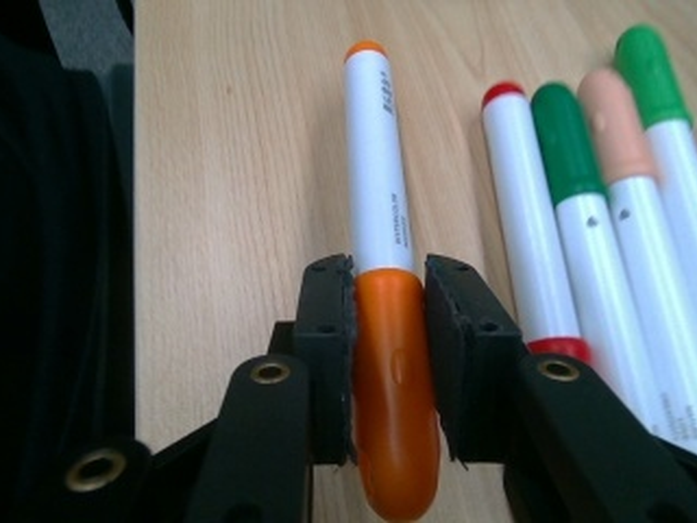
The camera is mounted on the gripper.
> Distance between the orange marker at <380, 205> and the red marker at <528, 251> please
Somewhere around 0.048 m.
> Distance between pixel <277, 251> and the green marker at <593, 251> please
Somewhere around 0.089 m.
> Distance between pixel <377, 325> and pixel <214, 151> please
Somewhere around 0.095 m.
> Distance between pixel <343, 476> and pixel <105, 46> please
Somewhere around 1.241 m.
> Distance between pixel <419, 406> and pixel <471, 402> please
Somewhere around 0.014 m.
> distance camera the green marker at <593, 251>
Somewhere near 0.129 m.
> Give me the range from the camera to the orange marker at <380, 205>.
Somewhere near 0.112 m.
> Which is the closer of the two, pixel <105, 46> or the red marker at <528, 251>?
The red marker at <528, 251> is in front.
